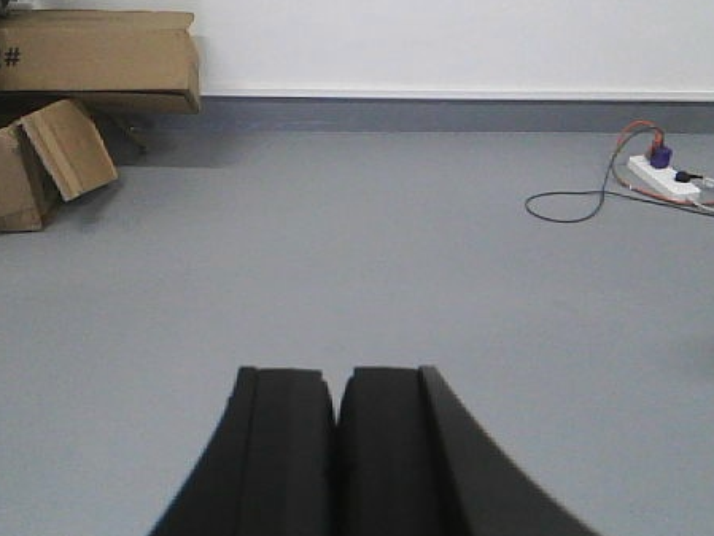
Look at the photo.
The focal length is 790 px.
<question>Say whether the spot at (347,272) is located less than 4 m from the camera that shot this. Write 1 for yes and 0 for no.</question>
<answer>1</answer>
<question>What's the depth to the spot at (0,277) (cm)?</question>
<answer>167 cm.</answer>
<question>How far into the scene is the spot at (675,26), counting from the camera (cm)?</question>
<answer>217 cm.</answer>
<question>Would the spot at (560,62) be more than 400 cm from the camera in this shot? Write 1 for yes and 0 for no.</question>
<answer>0</answer>
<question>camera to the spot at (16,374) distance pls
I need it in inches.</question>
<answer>56 in.</answer>
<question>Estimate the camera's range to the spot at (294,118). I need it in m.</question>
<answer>2.28 m.</answer>
